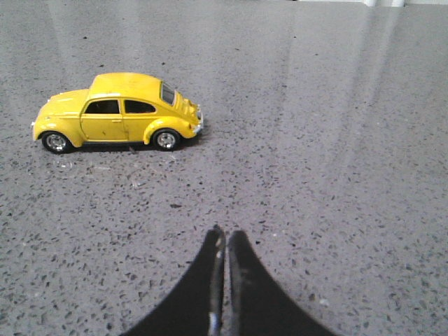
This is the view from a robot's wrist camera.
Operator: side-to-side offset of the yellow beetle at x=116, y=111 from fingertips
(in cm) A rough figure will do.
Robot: 7 left
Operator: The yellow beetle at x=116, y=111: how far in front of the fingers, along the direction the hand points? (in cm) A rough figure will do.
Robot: 11
